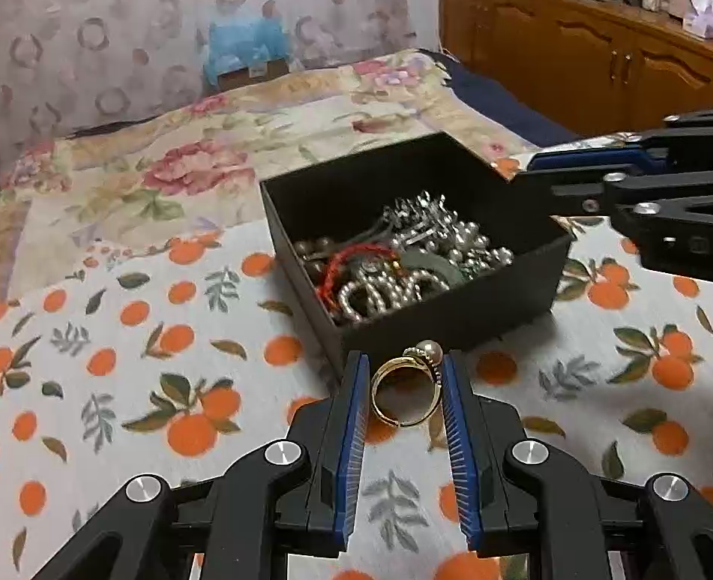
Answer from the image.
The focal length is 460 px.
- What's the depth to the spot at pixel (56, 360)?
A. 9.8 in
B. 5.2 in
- A. 9.8 in
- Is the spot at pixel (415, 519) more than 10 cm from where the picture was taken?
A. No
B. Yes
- B. Yes
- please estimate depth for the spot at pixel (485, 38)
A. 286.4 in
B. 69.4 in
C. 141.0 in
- B. 69.4 in
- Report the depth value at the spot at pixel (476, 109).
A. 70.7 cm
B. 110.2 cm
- B. 110.2 cm
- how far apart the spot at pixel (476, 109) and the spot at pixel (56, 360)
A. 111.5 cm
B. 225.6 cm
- A. 111.5 cm
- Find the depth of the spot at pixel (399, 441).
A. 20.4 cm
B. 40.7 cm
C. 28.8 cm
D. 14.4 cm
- A. 20.4 cm
